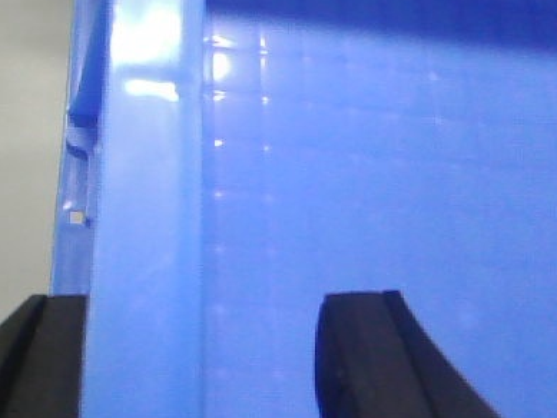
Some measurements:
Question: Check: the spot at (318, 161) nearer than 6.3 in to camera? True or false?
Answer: false

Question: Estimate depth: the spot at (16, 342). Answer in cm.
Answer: 9.3 cm or so.

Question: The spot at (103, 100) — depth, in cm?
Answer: I'd say 12.6 cm.

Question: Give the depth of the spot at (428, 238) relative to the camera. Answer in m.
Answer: Around 0.284 m.

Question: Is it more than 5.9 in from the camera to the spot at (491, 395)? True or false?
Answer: true

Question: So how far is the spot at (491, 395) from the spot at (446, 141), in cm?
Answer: Just about 10.3 cm.

